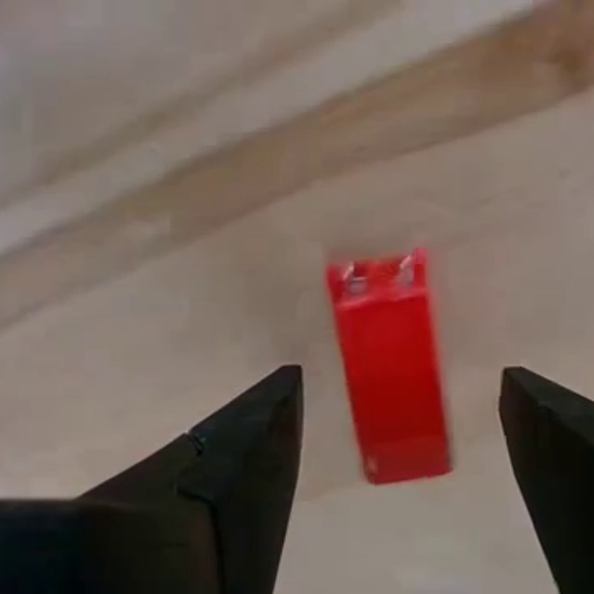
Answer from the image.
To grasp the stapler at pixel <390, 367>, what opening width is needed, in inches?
Approximately 0.7 inches
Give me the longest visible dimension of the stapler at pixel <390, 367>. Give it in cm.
Approximately 4.4 centimeters
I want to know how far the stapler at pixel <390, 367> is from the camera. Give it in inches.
Approximately 3.7 inches
